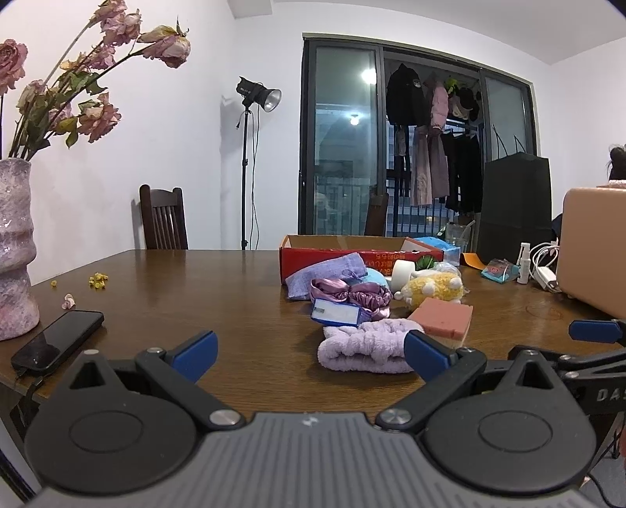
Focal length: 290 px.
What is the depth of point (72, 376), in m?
0.061
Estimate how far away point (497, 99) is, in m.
2.070
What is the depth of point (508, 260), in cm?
65.6
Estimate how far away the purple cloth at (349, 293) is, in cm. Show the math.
Actual size ~ 11.6 cm
Opposite edges: (311, 281), (388, 306)
Size in pixels = sqrt((388 - 311)**2 + (306 - 281)**2) = 81 px
Depth = focal length * actual size / size in pixels = 290 * 11.6 / 81 = 41.5 cm
